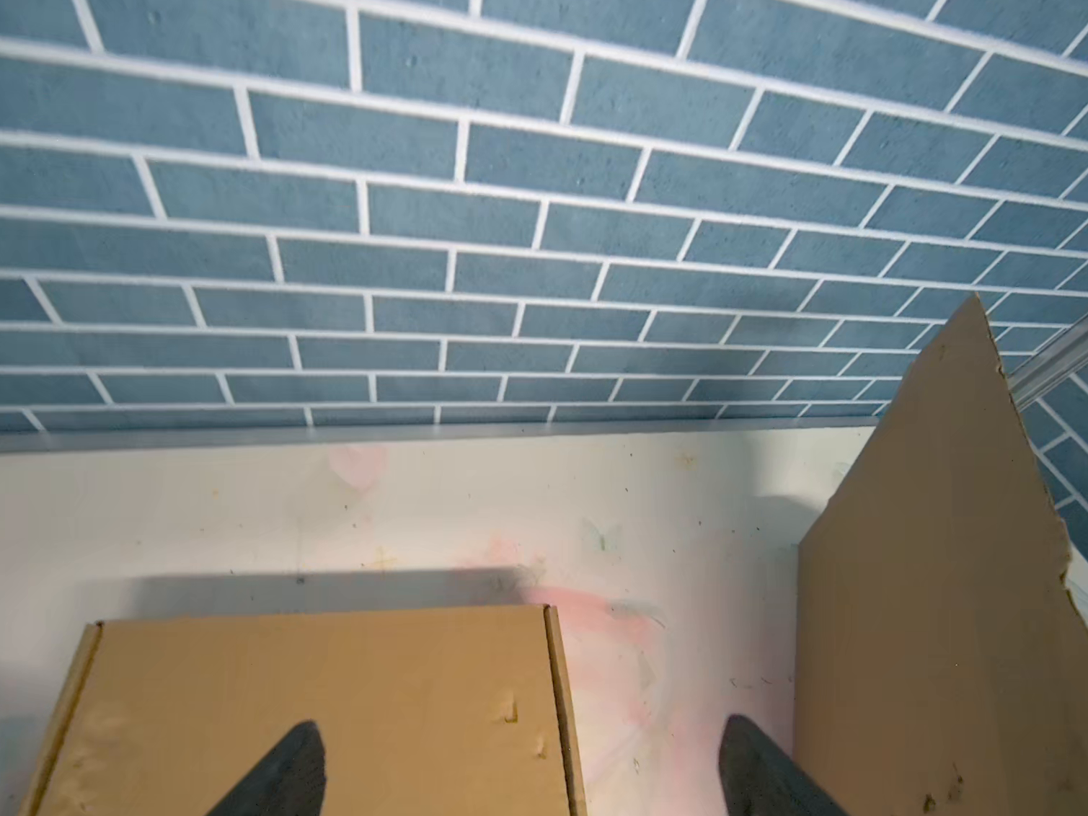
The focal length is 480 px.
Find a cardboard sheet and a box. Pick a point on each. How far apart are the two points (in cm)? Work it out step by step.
Cardboard sheet: pixel (965, 732), depth ≈ 19.4 cm
Box: pixel (432, 696), depth ≈ 29.8 cm
Difference in the image plane ≈ 23.5 cm
Depth difference = 29.8 - 19.4 = 10.4 cm
Total distance = √(difference in the image plane² + depth difference²) = √(23.5² + 10.4²) = 25.7 cm
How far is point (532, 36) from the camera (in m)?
0.272
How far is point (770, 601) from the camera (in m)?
0.445
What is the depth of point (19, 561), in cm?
34.5
